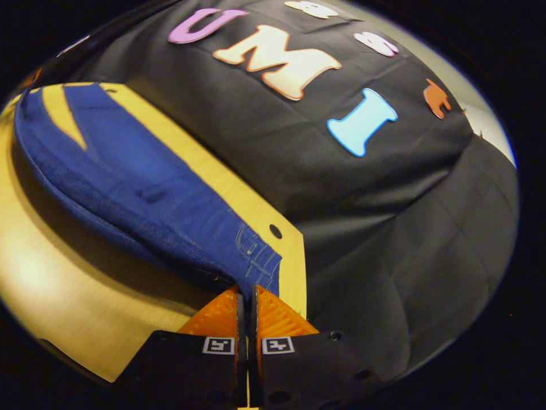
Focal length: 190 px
I'm trying to figure out if point (x=300, y=247) or point (x=272, y=115) is closer to the camera. Which? point (x=272, y=115)
depth from camera for point (x=312, y=153)
Answer in millimetres. about 547 mm
How much farther away does point (x=310, y=208) sit than point (x=253, y=208) (millimetres)? about 142 mm
Can you tell how far point (x=224, y=132) is from the camera (millimetres)? about 509 mm
